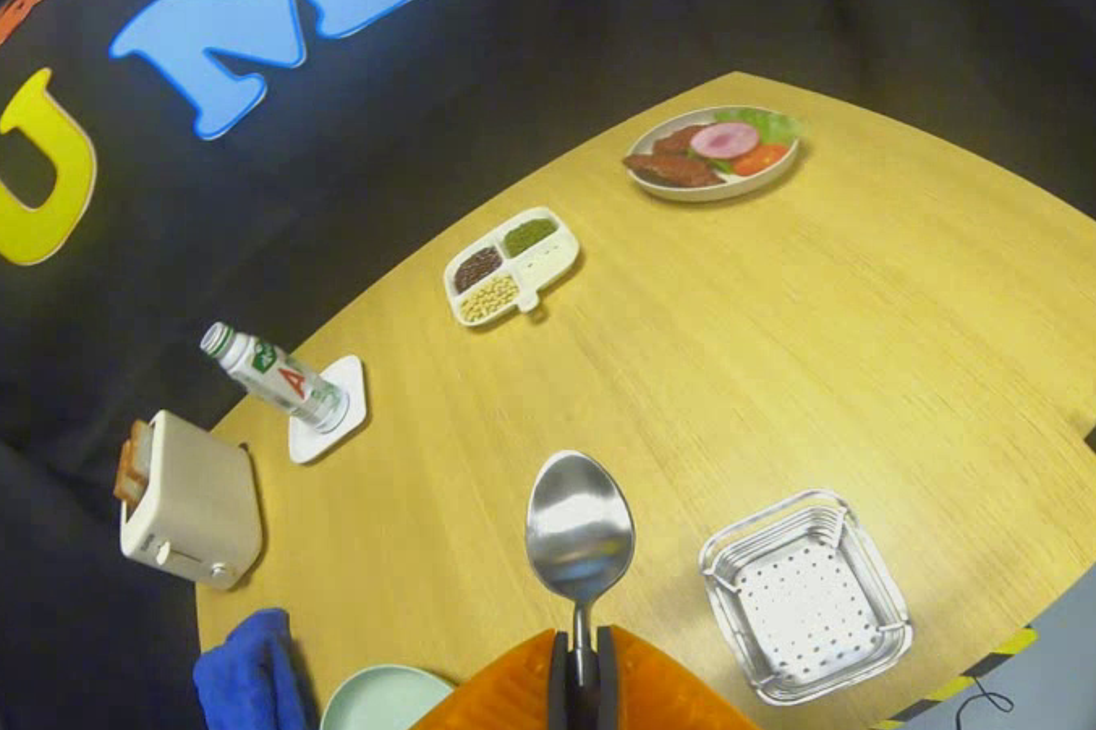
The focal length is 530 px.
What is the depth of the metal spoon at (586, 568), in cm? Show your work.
Actual size ≈ 2.7 cm
Edges: (533, 568), (628, 568)
Size in pixels = 628 − 533 = 95 px
Distance = focal length × actual size / size in pixels = 530 × 2.7 / 95 = 15.1 cm
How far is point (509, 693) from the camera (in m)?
0.10
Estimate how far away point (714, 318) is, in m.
0.44
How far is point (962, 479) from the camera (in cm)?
28.3
